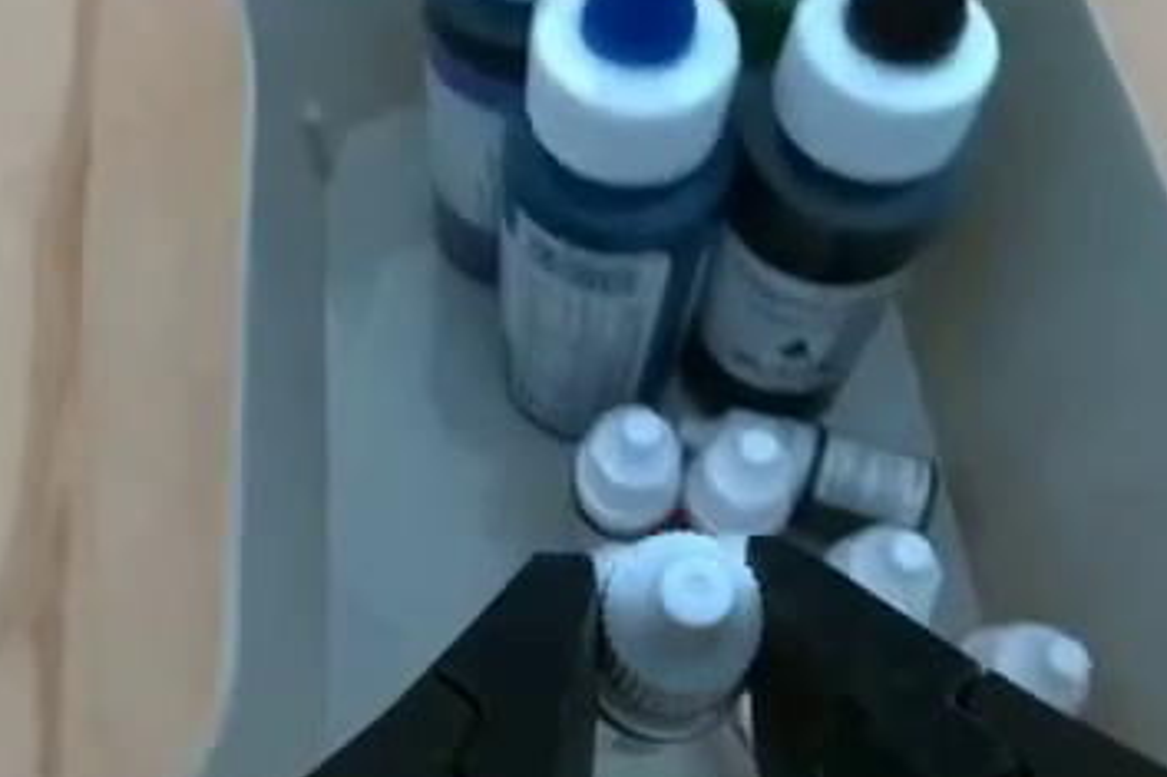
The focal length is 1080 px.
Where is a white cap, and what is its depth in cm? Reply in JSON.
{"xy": [629, 457], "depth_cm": 17.6}
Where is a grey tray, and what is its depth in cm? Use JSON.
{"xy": [1128, 527], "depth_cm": 16.3}
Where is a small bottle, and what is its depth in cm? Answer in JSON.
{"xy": [847, 190], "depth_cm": 15.3}
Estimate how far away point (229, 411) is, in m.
0.218
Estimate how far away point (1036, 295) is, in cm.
18.5
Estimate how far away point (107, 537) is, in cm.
20.5
